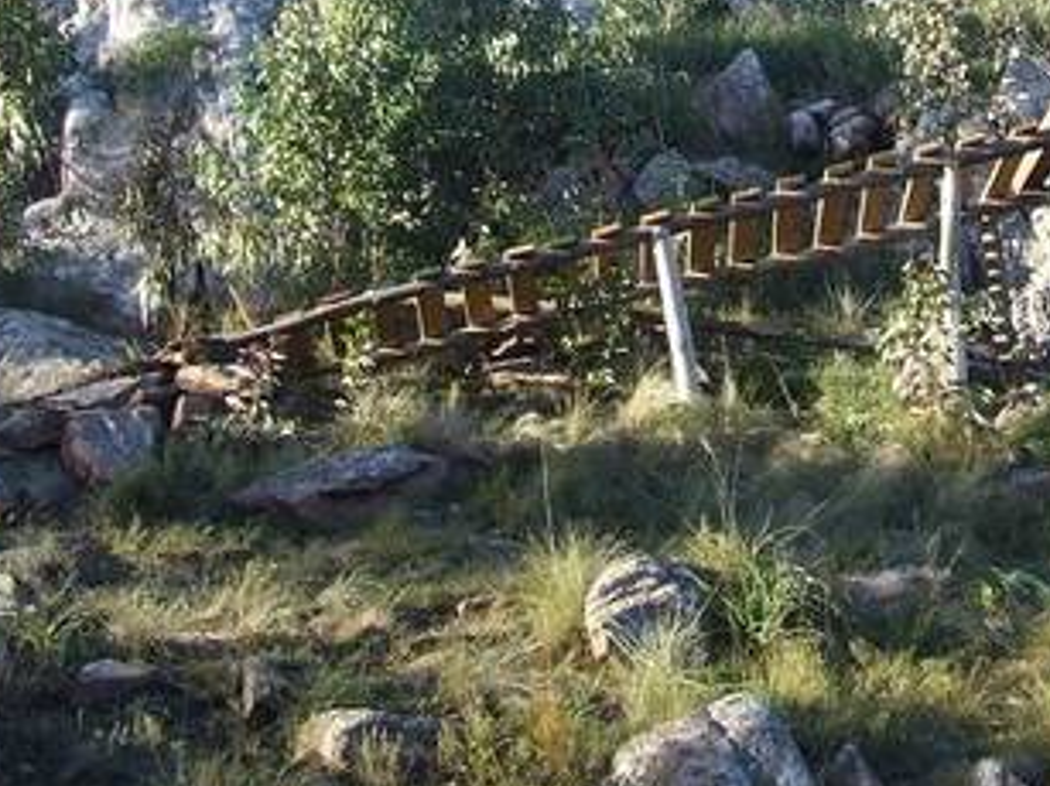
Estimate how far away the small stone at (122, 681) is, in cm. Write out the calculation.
Opposite edges: (72, 683), (160, 674)
Physical size ≈ 36.5 cm
Size in the image = √((160 − 72)² + (683 − 674)²) = 88 px
Focal length ≈ 2050 px
Distance from the camera = focal length × physical size ÷ size in the image = 2050 × 36.5 ÷ 88 = 850.3 cm
